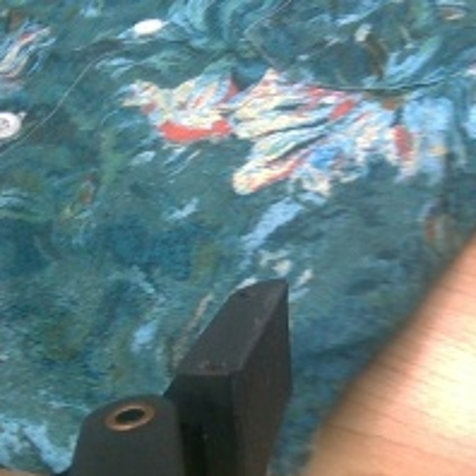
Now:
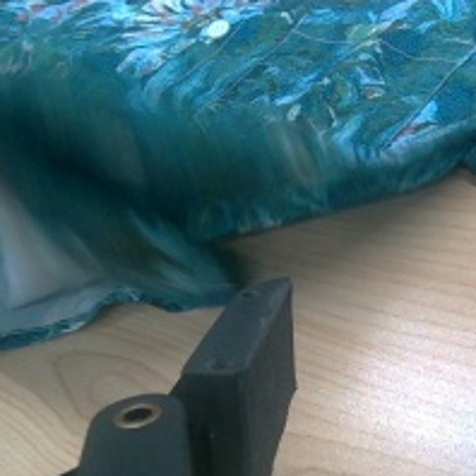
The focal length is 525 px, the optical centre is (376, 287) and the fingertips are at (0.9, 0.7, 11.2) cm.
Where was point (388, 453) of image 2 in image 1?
[473, 465]
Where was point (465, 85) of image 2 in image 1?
out of view
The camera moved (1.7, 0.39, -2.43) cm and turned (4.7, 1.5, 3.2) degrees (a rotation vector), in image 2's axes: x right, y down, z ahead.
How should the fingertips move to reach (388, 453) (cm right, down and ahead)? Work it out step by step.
Match in image 1: (473, 465)
Lens distortion: small
Without the rotation = (473, 465) rotated by (-4.7, -1.5, -3.2) degrees = (473, 508)
Parallax in x = 473 − 388 = 85 px
Pixels from centre = 473 − 376 = 97 px
Depth = (focal length × move right − pixels from centre × move ahead) / parallax = (525 × 1.7 − 97 × (-2.43)) / 85 = (892.5 − (-235.71)) / 85 = 1128.21 / 85 = 13.3 cm
Right of the camera = (x − centre x) × depth / focal length = (388 − 376) × 13.3 / 525 = 0.3 cm
Down from the camera = (y − centre y) × depth / focal length = (453 − 287) × 13.3 / 525 = 4.2 cm
From the fingertips = (right, down, depth) − fingertips = (0.3, 4.2, 13.3) − (0.9, 0.7, 11.2) = (-0.6, 3.5, 2.1) cm
If I closed now, would that point be between the fingertips? no
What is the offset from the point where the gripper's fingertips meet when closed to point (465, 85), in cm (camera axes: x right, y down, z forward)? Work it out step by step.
Match in image 1: out of view, so can't triangulate
Depth ≈ 21.4 cm
Right of the camera = (x − centre x) × depth / focal length = (465 − 376) × 21.4 / 525 = 3.6 cm
Down from the camera = (y − centre y) × depth / focal length = (85 − 287) × 21.4 / 525 = -8.2 cm
From the fingertips = (right, down, depth) − fingertips = (3.6, -8.2, 21.4) − (0.9, 0.7, 11.2) = (2.7, -8.9, 10.2) cm
If I closed now, would that point be between the fingertips? no
